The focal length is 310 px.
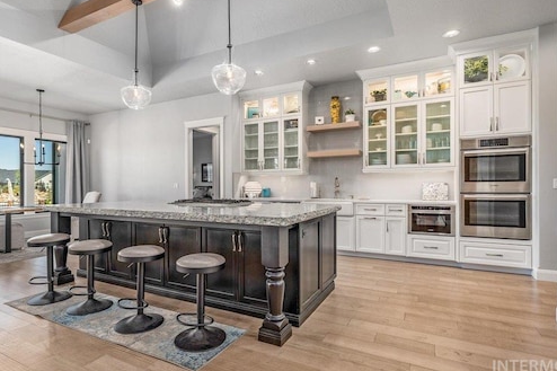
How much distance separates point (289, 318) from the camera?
250 centimetres

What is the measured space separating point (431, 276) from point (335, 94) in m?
3.28

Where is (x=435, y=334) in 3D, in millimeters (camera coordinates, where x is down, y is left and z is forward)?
(1108, -1167, 2354)

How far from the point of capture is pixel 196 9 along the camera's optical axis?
15.4ft

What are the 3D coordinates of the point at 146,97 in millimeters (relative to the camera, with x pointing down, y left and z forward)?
(-1105, 1672, 3920)

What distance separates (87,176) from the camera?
760 cm

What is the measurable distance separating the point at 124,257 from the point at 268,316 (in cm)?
116

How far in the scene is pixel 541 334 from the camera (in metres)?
2.36

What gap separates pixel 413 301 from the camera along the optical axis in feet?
9.90

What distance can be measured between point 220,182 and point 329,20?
3396 millimetres

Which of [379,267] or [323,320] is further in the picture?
[379,267]

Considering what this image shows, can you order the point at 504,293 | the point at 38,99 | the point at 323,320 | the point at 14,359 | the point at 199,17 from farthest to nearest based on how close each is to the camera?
the point at 38,99 → the point at 199,17 → the point at 504,293 → the point at 323,320 → the point at 14,359

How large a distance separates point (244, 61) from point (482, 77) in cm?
324

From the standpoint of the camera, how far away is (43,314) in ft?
8.66

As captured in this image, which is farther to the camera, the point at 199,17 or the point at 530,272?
the point at 199,17

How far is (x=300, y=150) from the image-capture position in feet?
17.6

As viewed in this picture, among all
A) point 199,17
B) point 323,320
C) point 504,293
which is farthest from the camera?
point 199,17

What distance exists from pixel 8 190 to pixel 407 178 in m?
7.97

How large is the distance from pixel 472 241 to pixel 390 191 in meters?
1.41

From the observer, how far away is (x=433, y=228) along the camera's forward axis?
172 inches

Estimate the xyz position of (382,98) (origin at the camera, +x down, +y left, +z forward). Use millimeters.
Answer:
(-1336, -1605, 4898)

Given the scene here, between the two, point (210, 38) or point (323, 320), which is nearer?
point (323, 320)

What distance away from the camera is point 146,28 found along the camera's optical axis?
16.9 feet
